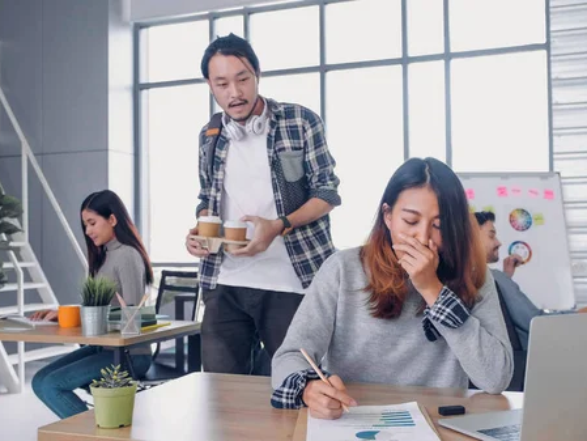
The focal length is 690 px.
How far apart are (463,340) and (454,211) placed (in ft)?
1.09

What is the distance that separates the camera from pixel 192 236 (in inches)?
90.2

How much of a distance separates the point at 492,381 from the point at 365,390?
276mm

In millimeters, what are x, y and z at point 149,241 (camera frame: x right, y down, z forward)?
(-1343, 195, 6439)

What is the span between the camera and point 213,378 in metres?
1.63

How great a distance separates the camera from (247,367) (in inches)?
89.7

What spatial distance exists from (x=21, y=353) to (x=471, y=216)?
419 cm

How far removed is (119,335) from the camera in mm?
2471

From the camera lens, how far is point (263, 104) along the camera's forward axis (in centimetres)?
241

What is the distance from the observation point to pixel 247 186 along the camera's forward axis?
7.91 ft

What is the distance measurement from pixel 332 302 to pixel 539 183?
3.26 m

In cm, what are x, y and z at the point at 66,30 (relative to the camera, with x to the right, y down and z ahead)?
(-207, -172, 628)

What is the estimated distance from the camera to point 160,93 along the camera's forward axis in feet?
21.1

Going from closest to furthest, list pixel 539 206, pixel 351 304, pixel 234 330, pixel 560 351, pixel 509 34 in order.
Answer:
pixel 560 351, pixel 351 304, pixel 234 330, pixel 539 206, pixel 509 34

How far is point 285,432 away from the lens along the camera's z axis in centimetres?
119

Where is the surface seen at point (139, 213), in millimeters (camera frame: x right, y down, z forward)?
(-1431, -61, 6397)

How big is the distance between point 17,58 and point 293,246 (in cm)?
513

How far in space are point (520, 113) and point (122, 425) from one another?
185 inches

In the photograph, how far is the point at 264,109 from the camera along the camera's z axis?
2.41 m

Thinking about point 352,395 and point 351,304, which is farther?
point 351,304

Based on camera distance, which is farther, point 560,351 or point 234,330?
point 234,330

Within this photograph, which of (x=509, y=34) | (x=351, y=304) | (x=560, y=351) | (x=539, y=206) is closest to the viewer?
(x=560, y=351)

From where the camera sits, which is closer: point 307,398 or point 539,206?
point 307,398
